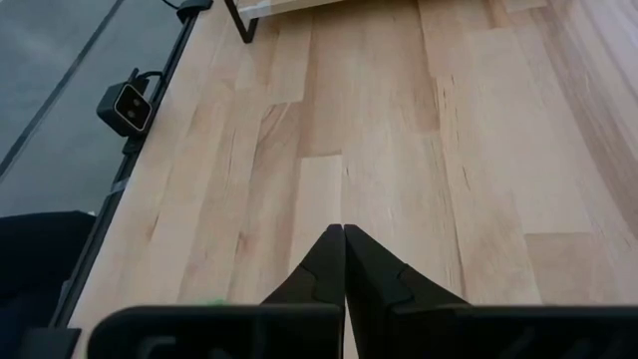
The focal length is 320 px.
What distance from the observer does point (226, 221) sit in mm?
304

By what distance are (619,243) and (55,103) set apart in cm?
255.6

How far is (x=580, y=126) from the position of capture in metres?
0.28

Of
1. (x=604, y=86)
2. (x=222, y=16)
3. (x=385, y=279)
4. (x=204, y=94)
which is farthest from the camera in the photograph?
(x=222, y=16)

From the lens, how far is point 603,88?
290 mm

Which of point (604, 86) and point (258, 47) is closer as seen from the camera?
point (604, 86)

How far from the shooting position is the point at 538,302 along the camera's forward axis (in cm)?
21.6

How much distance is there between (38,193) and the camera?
5.165 feet

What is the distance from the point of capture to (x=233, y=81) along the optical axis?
411 millimetres

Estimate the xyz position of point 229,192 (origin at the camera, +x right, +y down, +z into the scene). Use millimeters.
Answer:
(-85, 10, 322)

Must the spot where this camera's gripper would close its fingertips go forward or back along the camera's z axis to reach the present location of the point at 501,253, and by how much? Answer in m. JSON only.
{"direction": "forward", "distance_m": 0.128}

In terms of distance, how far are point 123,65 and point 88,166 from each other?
2.553ft

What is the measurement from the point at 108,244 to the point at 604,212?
43.1 cm

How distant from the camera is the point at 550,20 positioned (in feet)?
1.14

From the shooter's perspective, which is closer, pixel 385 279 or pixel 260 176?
pixel 385 279

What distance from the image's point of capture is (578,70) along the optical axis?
306 mm

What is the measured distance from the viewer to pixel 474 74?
1.087 ft

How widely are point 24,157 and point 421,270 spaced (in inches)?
88.78

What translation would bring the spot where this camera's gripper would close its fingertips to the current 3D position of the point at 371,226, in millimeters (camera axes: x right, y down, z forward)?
(36, 18, 161)

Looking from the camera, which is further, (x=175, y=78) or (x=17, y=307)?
(x=175, y=78)

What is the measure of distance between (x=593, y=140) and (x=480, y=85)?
10.6 centimetres

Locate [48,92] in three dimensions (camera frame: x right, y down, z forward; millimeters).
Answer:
(-1703, -576, 2046)

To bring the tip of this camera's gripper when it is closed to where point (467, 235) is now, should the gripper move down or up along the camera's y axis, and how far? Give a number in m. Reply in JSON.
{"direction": "down", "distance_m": 0.023}

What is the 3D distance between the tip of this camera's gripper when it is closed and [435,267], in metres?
0.16

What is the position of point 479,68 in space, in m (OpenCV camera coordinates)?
(0.170, -0.118, 0.333)

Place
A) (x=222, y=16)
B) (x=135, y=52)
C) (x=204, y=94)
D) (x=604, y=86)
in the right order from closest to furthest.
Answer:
(x=604, y=86)
(x=204, y=94)
(x=222, y=16)
(x=135, y=52)

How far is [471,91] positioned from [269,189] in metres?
0.22
